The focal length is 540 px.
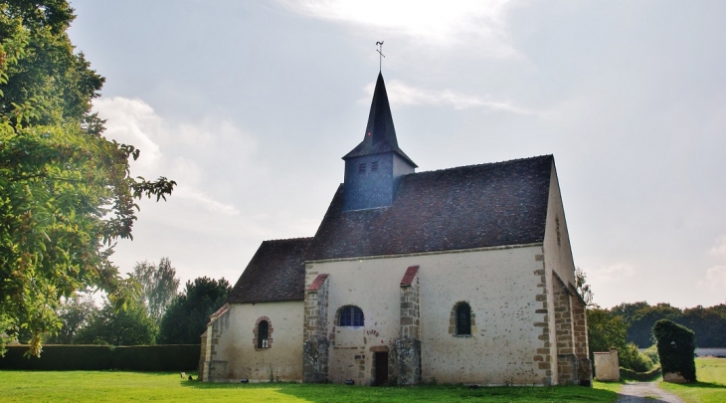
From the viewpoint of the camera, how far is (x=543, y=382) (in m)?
20.3

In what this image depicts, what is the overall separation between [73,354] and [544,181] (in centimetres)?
3668

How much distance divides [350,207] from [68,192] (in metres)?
20.2

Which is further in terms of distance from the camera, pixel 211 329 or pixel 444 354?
pixel 211 329

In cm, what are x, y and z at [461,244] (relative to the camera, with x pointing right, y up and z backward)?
(421, -182, -2319)

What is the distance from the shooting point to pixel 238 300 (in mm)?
29281

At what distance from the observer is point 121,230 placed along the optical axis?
899 cm

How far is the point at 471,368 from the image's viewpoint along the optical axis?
71.4ft

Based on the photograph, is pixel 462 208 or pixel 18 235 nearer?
pixel 18 235

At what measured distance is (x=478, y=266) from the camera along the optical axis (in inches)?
890

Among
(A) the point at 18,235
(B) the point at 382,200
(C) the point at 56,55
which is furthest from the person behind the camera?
(B) the point at 382,200

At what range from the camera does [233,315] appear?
29.2m

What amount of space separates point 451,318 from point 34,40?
19.3m

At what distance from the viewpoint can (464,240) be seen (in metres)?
23.3

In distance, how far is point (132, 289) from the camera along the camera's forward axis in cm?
905

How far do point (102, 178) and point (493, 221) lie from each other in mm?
17647

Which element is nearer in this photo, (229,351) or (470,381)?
(470,381)

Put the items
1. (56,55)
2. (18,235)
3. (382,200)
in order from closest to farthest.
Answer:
(18,235)
(56,55)
(382,200)

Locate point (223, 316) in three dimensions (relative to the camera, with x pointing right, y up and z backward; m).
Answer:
(-7.43, -6.14, -28.97)

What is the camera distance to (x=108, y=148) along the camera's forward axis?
8797 mm

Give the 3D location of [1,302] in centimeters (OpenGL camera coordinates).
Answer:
(-595, -167, -896)

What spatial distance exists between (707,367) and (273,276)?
2704cm

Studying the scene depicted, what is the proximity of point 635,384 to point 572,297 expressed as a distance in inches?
264
